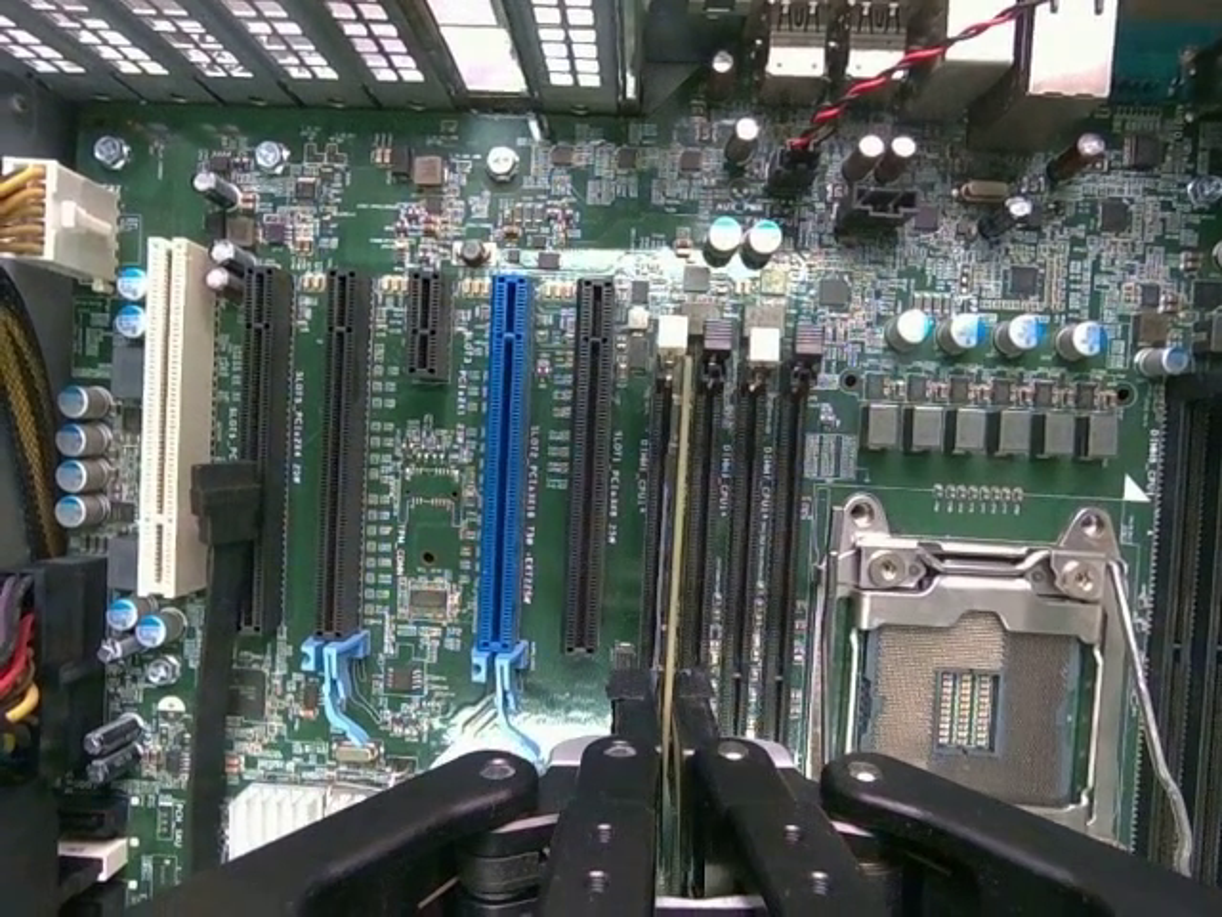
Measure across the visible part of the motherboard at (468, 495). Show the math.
Actual size ≈ 26.9 cm
Edges: (80, 503), (1157, 482)
Size in the image = √((1157 - 80)² + (503 - 482)²) = 1077 px
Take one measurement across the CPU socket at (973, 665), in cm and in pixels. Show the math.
Actual size ≈ 7.4 cm
Edges: (823, 657), (1124, 675)
Size in the image = √((1124 - 823)² + (675 - 657)²) = 302 px
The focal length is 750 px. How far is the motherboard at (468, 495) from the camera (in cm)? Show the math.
Distance from the camera = focal length · actual size / size in the image = 750 · 26.9 / 1077 = 18.7 cm
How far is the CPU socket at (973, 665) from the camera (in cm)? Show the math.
Distance from the camera = focal length · actual size / size in the image = 750 · 7.4 / 302 = 18.4 cm
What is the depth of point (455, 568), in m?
0.191
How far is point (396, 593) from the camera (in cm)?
19.2
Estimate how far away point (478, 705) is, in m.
0.191
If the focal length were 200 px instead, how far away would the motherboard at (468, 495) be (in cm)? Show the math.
Distance from the camera = focal length · actual size / size in the image = 200 · 26.9 / 1077 = 5.0 cm
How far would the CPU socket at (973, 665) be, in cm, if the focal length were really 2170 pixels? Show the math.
Distance from the camera = focal length · actual size / size in the image = 2170 · 7.4 / 302 = 53.2 cm
